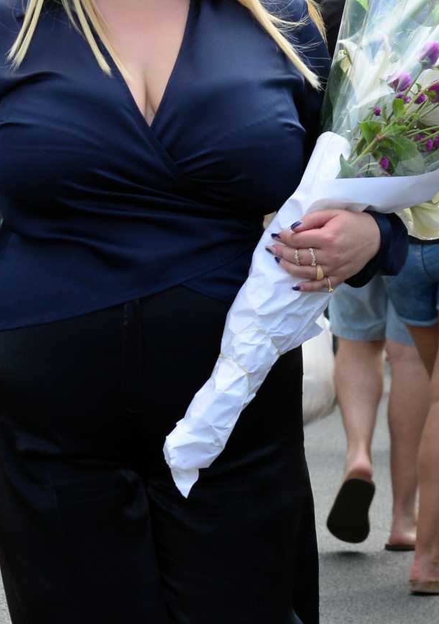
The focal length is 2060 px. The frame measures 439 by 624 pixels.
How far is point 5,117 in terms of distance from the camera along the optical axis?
10.1 feet

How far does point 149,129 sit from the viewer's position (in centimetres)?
306

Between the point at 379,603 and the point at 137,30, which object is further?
the point at 379,603

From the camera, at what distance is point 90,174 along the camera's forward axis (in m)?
3.02

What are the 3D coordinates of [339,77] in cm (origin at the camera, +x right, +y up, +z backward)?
(19, 37, -326)

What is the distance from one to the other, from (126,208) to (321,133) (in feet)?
1.31

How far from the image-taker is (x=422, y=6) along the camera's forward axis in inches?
131

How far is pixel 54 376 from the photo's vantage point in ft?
10.0

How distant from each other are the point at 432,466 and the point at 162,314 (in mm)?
3456

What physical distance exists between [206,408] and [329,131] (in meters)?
0.51

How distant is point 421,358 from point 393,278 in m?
0.48

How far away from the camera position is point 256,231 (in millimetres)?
3191

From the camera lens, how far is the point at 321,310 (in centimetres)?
317

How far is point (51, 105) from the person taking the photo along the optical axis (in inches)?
120

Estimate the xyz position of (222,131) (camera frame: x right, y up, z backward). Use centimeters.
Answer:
(0, 27, -307)

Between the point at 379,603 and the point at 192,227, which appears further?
the point at 379,603

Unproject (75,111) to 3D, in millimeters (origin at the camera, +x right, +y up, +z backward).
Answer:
(-212, 295, -3043)

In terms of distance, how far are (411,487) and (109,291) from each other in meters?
4.29

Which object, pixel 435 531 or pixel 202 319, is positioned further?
pixel 435 531

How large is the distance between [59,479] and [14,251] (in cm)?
35

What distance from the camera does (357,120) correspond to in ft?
10.4
